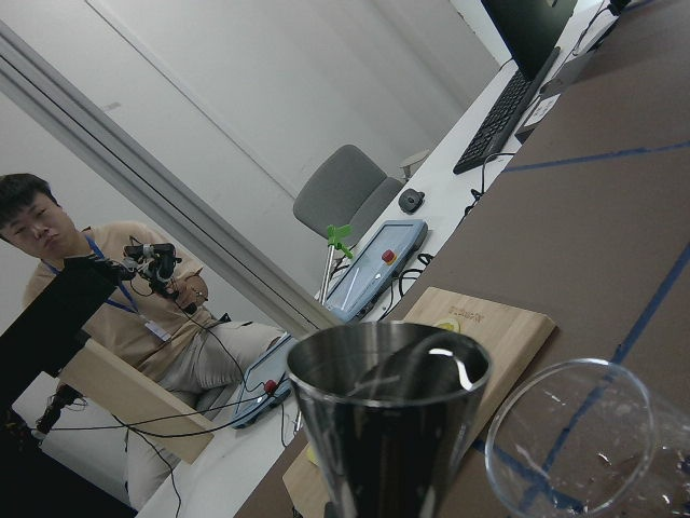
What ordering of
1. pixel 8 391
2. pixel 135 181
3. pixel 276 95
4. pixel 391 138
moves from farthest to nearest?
pixel 391 138 > pixel 276 95 > pixel 8 391 > pixel 135 181

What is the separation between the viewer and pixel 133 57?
2.393 m

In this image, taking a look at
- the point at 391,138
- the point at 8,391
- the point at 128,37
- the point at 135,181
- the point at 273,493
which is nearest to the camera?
the point at 135,181

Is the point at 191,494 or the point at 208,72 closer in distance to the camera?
the point at 191,494

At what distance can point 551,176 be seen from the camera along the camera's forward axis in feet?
2.325

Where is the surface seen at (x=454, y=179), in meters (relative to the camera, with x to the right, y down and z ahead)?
(0.279, -0.210, 1.284)

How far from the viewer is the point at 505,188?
2.597ft

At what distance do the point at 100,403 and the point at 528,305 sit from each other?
1.074m

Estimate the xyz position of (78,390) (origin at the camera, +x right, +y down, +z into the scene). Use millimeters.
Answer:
(-639, 306, 1195)

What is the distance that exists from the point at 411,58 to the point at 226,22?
956 mm

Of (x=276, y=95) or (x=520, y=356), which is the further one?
(x=276, y=95)

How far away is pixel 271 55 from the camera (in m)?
2.629

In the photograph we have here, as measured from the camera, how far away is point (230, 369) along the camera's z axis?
1578 millimetres

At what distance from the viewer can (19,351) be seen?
1138 mm

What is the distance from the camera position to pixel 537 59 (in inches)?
37.37

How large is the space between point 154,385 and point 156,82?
66.92 inches

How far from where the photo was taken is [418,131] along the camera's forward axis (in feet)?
9.690

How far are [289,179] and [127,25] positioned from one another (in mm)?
1054

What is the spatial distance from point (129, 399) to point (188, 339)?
465 mm

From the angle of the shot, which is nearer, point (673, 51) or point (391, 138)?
point (673, 51)

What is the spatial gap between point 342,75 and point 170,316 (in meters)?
1.718

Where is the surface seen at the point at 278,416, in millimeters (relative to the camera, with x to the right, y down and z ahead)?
(-147, 338, 1101)

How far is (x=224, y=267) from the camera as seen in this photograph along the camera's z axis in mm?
673
